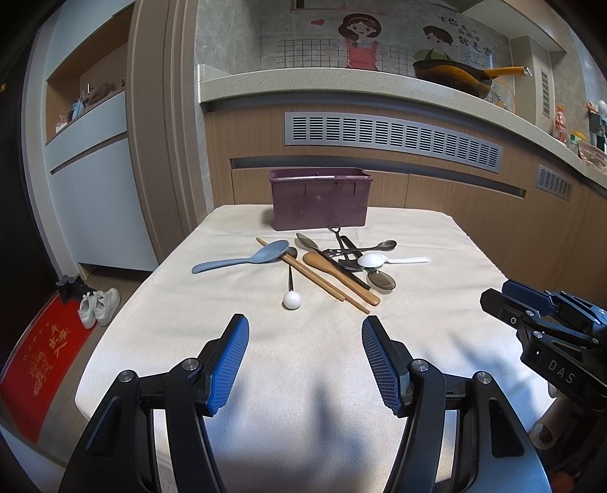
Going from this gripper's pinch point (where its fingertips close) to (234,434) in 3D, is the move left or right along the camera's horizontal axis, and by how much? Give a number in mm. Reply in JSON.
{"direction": "left", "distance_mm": 56}

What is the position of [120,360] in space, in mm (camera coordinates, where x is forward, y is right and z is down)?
(178, -203, 115)

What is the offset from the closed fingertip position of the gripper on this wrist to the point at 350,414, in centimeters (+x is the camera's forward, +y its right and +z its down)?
(2.9, 3.8, 9.7)

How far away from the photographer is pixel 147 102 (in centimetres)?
32.8

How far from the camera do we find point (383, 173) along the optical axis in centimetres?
51.0

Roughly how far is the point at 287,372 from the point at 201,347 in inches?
3.69

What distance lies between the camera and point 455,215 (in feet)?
1.770

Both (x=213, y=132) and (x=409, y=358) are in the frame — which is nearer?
(x=409, y=358)

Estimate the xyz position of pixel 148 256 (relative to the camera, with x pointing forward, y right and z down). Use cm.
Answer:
(90.9, -72.1, 0.1)

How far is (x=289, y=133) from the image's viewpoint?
47.8cm

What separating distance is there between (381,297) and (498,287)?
21.7 cm

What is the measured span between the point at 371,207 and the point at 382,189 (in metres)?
0.051

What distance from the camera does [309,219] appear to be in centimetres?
43.4

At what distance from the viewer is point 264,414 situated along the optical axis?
6.30 inches

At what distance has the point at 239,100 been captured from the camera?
441mm

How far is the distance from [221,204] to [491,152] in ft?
2.464

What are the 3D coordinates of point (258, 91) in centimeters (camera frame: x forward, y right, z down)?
(40.7, -10.0, -35.7)

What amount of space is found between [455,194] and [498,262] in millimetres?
331

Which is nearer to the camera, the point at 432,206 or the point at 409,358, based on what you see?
the point at 409,358

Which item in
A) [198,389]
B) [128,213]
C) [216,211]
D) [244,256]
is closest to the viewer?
[198,389]

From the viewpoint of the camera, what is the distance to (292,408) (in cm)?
16.6

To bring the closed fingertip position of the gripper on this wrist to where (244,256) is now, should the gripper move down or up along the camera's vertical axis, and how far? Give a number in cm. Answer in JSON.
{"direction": "up", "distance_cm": 3.4}

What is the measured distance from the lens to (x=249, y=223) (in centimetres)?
46.4

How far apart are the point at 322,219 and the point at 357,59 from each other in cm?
88.4

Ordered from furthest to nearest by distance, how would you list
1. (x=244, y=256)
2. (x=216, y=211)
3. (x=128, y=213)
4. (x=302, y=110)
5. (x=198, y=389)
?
1. (x=128, y=213)
2. (x=216, y=211)
3. (x=302, y=110)
4. (x=244, y=256)
5. (x=198, y=389)

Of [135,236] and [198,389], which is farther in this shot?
[135,236]

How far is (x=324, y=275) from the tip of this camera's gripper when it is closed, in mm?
194
